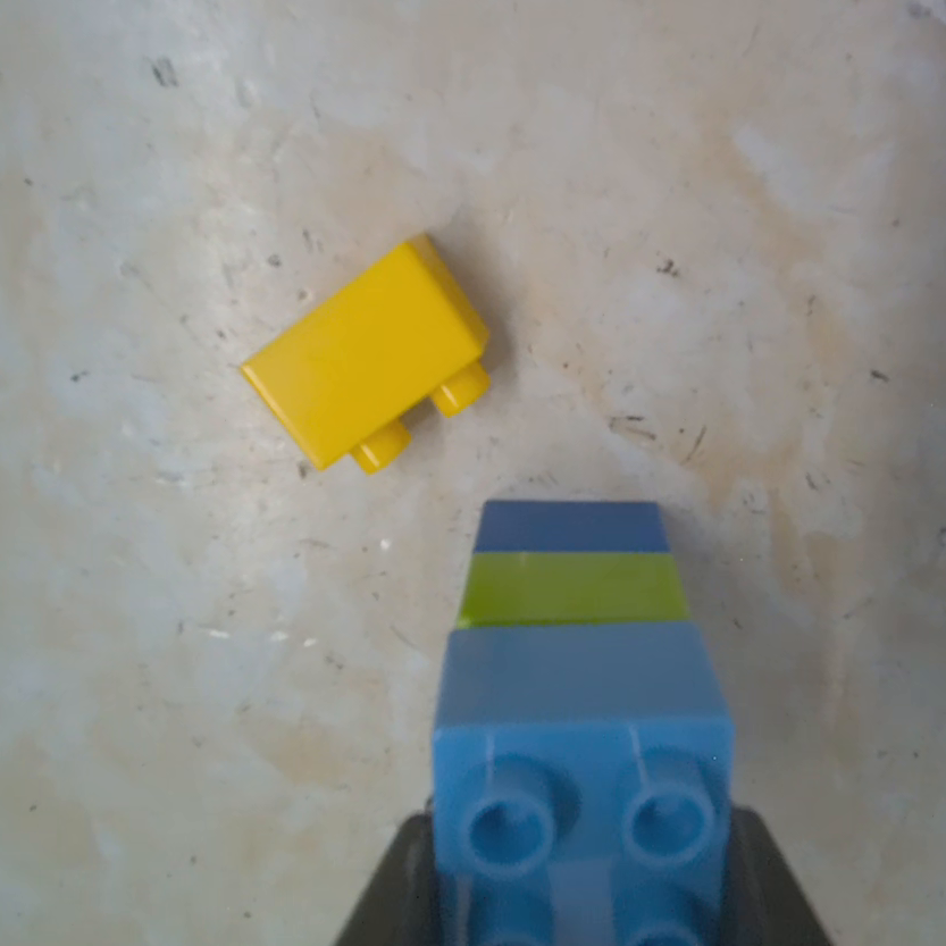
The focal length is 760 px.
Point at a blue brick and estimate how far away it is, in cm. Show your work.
Pixel: (583, 718)
Opposite edges: (435, 827), (727, 827)
Size in pixels = 727 − 435 = 292 px
Actual size ≈ 3.1 cm
Distance = focal length × actual size / size in pixels = 760 × 3.1 / 292 = 8.1 cm
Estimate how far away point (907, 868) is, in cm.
15.7
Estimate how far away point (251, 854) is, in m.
0.15
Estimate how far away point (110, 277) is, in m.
0.12
